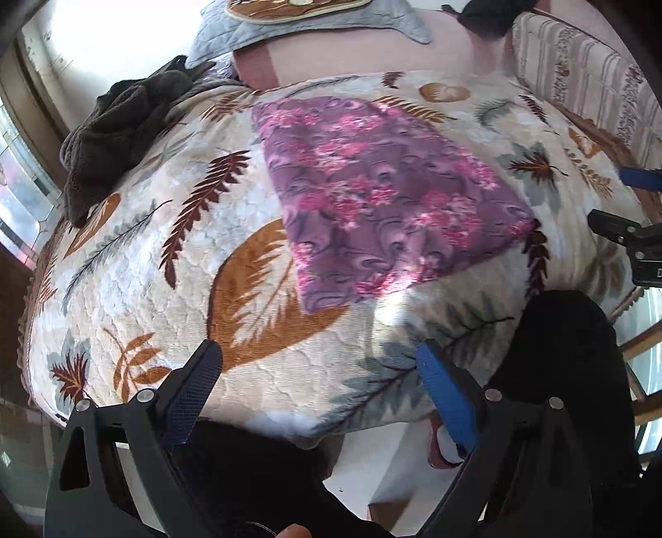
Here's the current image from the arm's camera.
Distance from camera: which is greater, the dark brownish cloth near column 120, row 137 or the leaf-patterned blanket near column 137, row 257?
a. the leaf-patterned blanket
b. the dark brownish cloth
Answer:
b
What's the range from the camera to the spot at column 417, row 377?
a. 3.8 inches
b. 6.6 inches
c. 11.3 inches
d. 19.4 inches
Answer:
b
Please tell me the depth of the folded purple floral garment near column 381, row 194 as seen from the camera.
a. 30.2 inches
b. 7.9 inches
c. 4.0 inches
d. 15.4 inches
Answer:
b
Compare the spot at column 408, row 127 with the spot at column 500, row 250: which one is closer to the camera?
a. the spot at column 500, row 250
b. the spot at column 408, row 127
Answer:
a
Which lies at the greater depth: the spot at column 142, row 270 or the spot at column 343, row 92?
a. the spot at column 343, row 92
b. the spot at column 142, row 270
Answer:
a
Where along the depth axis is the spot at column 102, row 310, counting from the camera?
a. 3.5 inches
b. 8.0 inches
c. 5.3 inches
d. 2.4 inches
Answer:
b
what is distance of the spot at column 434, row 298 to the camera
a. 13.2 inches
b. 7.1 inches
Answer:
b
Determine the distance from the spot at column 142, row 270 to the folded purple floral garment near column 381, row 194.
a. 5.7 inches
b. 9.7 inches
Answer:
b
